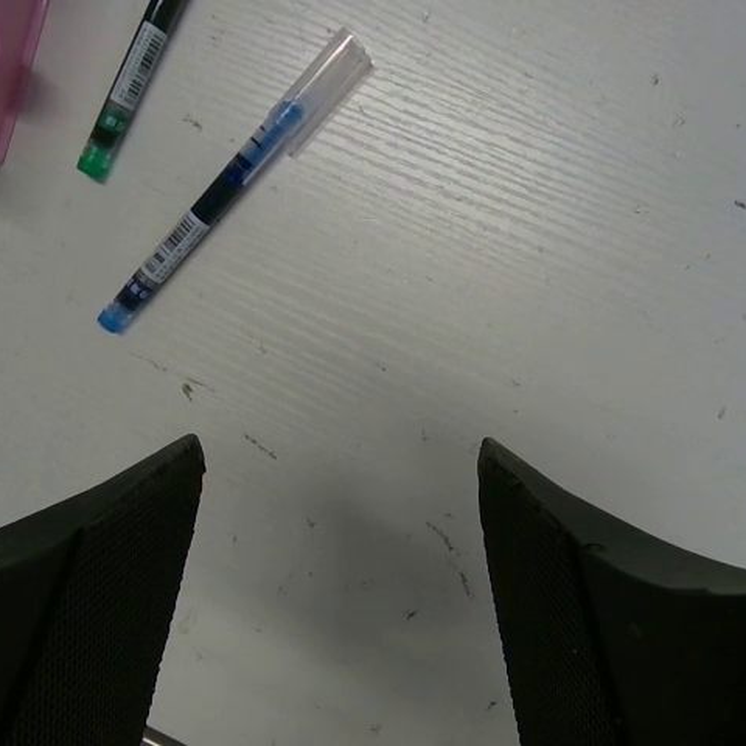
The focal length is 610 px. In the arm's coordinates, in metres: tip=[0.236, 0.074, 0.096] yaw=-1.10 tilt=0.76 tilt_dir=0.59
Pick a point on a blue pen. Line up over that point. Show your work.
Blue pen: pixel (341, 66)
Going straight down, the gripper lands at: (374, 395)
Error right in the image ≈ -0.013 m
Error up in the image ≈ 0.120 m
Image right, in the arm's axes = (cos(yaw), sin(yaw)) = (cos(-1.10), sin(-1.10)) = (0.454, -0.891)
Image up, in the arm's axes = (-sin(yaw), cos(yaw)) = (0.891, 0.454)
Move = error right × image right + error up × image up = -0.013 × (0.454, -0.891) + 0.120 × (0.891, 0.454) = (0.101, 0.066) m
Target = tip + move = (0.236, 0.074) + (0.101, 0.066) = (0.337, 0.140) m
Distance to move = √(0.101² + 0.066²) = 0.121 m
Lined up before the move (within 0.02 m)? 0.121 ≥ 0.02, so no
